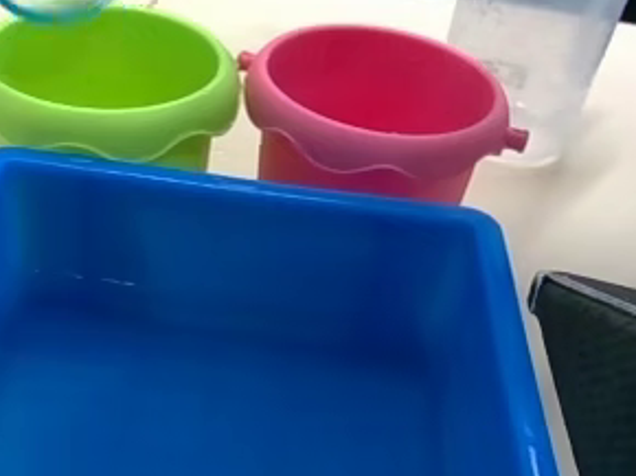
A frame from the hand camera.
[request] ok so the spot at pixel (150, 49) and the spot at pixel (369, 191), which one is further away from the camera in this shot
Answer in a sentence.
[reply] The spot at pixel (150, 49) is the farther one.
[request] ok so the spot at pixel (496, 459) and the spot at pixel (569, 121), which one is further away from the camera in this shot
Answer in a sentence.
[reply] The spot at pixel (569, 121) is the farther one.
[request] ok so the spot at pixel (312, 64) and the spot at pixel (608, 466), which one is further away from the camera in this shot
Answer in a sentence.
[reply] The spot at pixel (312, 64) is the farther one.
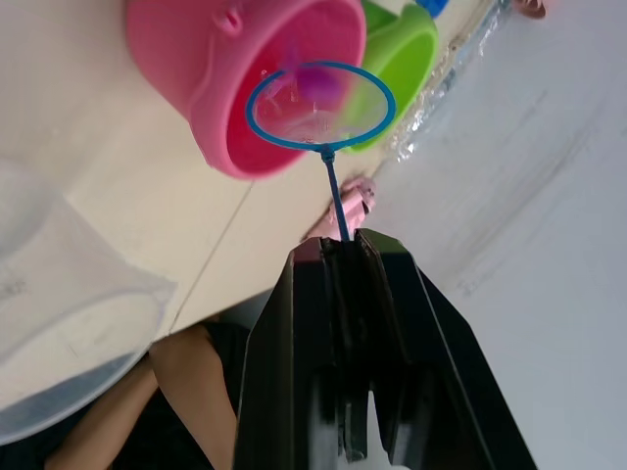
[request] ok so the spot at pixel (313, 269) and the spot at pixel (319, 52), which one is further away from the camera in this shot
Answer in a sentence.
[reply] The spot at pixel (319, 52) is the farther one.
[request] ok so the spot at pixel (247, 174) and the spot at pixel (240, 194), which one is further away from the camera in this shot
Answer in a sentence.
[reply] The spot at pixel (240, 194) is the farther one.
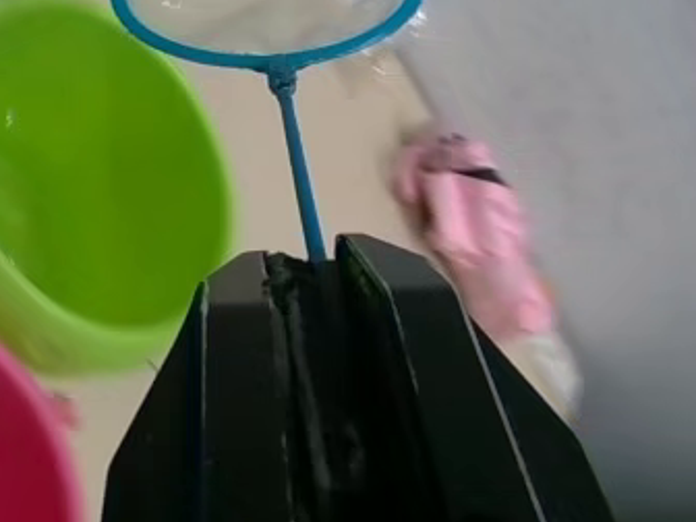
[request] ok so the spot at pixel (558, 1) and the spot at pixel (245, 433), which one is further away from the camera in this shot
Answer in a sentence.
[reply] The spot at pixel (558, 1) is the farther one.
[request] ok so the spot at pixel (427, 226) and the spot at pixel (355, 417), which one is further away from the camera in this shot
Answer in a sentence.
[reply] The spot at pixel (427, 226) is the farther one.
